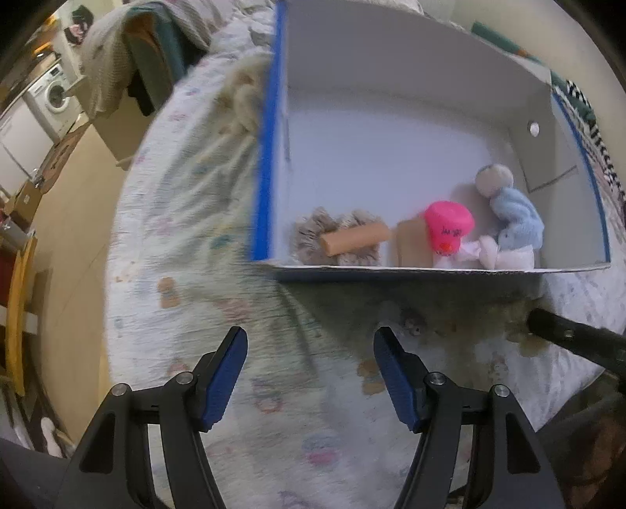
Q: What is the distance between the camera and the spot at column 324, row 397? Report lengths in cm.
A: Around 15 cm.
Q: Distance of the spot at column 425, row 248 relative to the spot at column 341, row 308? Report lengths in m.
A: Straight line: 0.09 m.
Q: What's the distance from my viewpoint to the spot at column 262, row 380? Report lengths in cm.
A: Around 16 cm.
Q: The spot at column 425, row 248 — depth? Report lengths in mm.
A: Close to 190 mm.
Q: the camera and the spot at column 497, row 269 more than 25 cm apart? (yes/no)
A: No.
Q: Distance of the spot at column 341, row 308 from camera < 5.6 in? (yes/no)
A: No.
